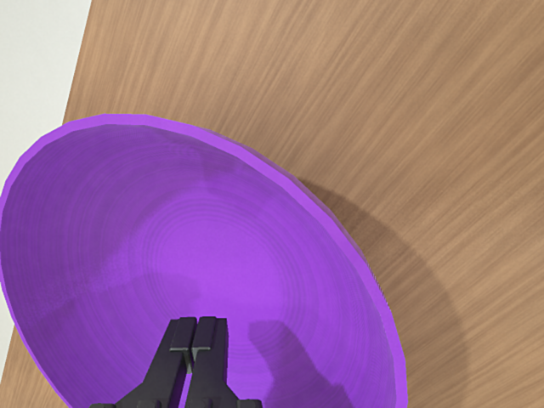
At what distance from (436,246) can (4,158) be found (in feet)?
5.665

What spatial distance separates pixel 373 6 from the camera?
10.4 cm

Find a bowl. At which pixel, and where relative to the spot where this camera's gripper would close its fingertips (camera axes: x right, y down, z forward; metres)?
(188, 249), offset (-0.013, -0.029, 0.029)

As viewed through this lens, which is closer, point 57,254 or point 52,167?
point 52,167

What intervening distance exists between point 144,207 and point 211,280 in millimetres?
49

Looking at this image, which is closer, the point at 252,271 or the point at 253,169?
the point at 253,169

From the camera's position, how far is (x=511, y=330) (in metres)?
0.123

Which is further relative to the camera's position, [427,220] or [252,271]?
[252,271]

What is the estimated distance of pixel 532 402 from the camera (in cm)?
12.9

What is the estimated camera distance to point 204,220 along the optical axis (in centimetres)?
14.9

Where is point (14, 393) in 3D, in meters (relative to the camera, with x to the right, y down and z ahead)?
(-0.238, 0.176, 0.288)

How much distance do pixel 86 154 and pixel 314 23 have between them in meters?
0.099

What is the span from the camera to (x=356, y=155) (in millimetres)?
121

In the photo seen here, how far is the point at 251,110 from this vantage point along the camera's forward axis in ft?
0.423

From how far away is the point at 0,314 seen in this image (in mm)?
1764

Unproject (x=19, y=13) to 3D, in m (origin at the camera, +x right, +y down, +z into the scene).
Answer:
(-0.872, -0.658, 1.070)

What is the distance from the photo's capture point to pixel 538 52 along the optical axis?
0.308 ft

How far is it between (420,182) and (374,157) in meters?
0.019
